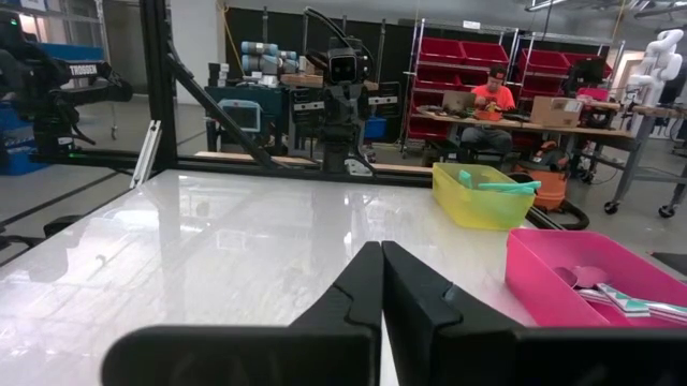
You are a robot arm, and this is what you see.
From this vantage point, how far off is point (199,136) in centimeters? A rough figure will do.
Approx. 405 cm.
Tell me if point (449,112) is farther away than point (303,202).
Yes.
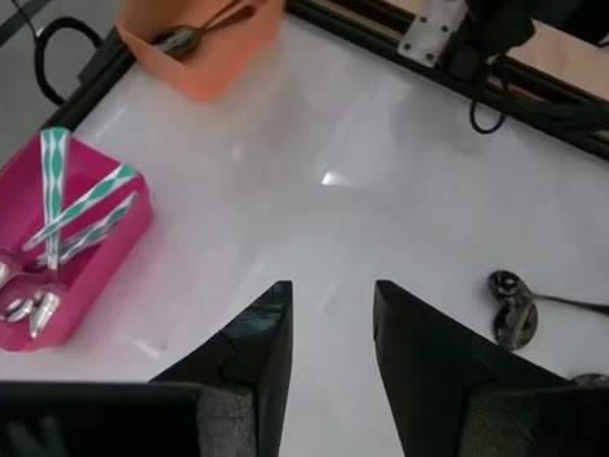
From this vantage point, how far off is point (552,307) in centimeters? A rough figure will do.
Approx. 44 cm.
Tell me if point (27,100) is farther away than point (433,199).
Yes.
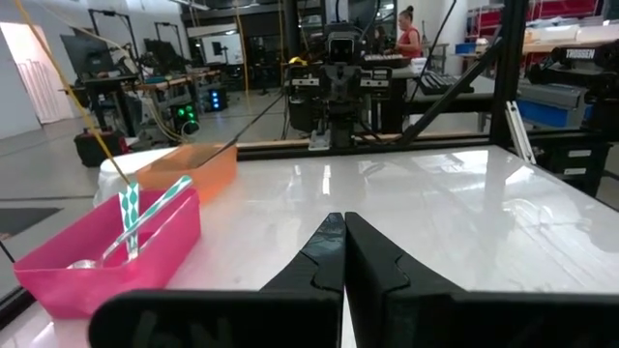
From this vantage point, how far off is point (137,43) in centimeters? A rough figure will do.
Approx. 377 cm.
Tell me if point (156,19) is farther away than point (397,279).
Yes.
